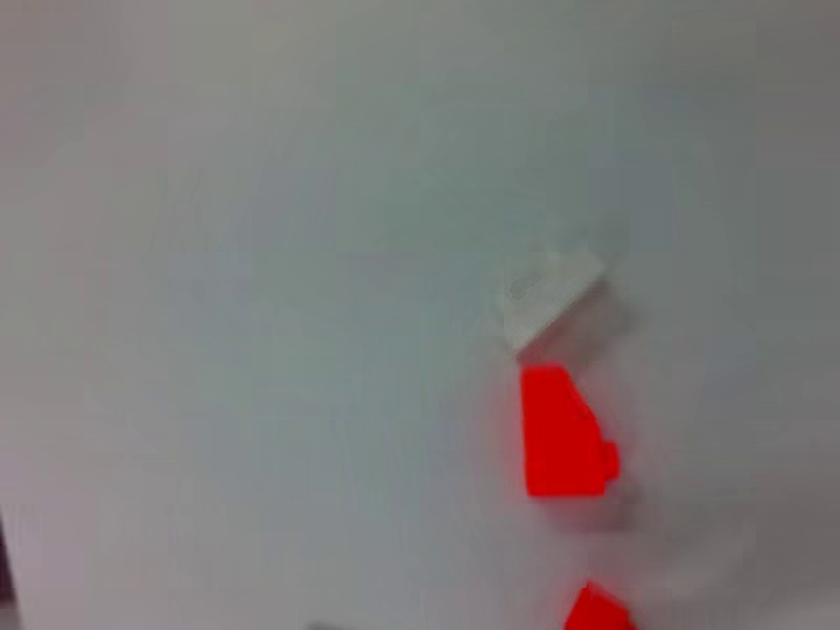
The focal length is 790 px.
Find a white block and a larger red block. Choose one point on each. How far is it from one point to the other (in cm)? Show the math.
White block: at (550, 295), depth ≈ 21.1 cm
Larger red block: at (563, 435), depth ≈ 20.5 cm
Offset in the image plane ≈ 3.6 cm
Depth offset = 21.1 − 20.5 = 0.6 cm
Straight-line distance = √(offset in the image plane² + depth offset²) = √(3.6² + 0.6²) = 3.6 cm
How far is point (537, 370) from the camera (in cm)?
20.8
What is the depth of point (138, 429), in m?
0.222
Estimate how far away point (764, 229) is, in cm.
20.9
